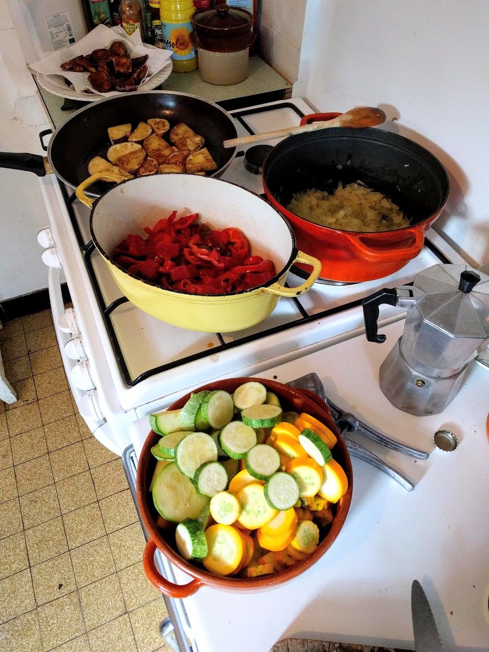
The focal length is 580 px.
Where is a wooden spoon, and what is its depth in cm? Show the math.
Pixel: (341, 121)
Opposite edges: (224, 144), (384, 113)
Size in the image = sqrt((384 - 224)^2 + (144 - 113)^2) = 163 px
Physical size ≈ 25.0 cm
Distance from the camera = focal length * physical size / size in the image = 580 * 25.0 / 163 = 89.0 cm
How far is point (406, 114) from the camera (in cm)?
92.8
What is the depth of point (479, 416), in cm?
74.0
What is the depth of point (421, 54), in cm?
86.0
